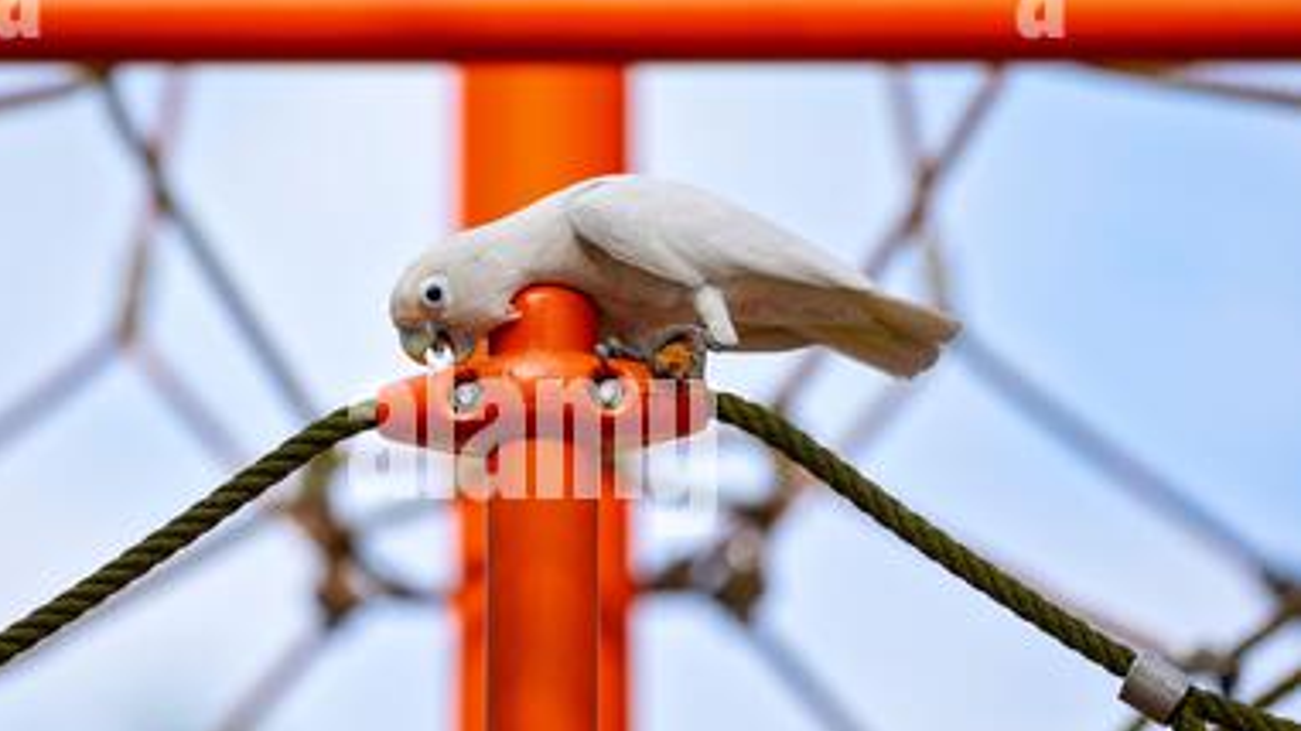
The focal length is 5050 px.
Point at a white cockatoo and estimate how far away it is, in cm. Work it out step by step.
Pixel: (664, 285)
Edge pixels: (411, 264), (957, 326)
Size in the image = sqrt((957 - 411)**2 + (326 - 264)**2) = 550 px
Actual size ~ 29.2 cm
Distance from the camera = focal length * actual size / size in the image = 5050 * 29.2 / 550 = 268.1 cm
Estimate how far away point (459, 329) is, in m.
2.661
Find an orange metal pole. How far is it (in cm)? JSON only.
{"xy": [541, 674], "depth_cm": 265.7}
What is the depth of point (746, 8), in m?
2.903
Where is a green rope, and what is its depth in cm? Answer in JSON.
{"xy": [155, 548], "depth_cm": 266.8}
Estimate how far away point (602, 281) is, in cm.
267.8
